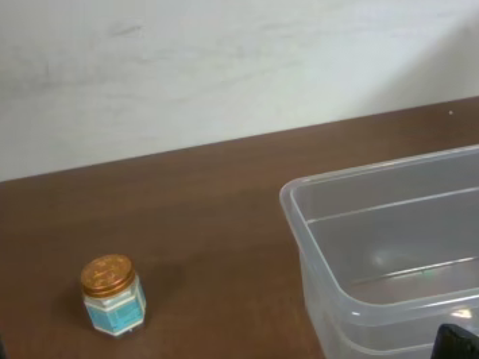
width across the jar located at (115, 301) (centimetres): 4.1
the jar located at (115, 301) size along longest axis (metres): 0.060
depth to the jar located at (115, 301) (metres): 0.316
